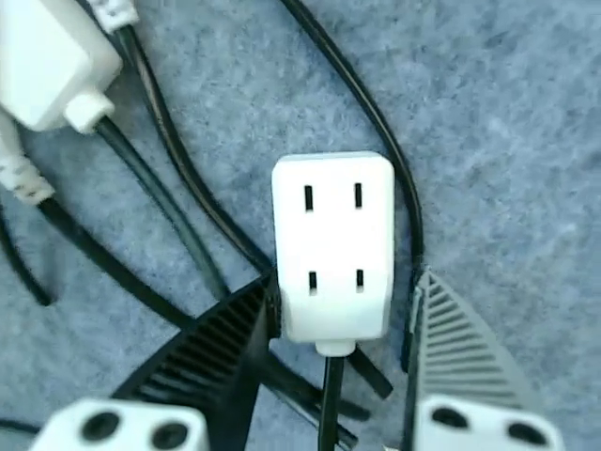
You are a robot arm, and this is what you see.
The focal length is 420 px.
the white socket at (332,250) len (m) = 0.058
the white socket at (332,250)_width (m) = 0.031
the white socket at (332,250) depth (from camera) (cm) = 11.0
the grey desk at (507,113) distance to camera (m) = 0.109
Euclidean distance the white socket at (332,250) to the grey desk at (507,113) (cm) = 5.7
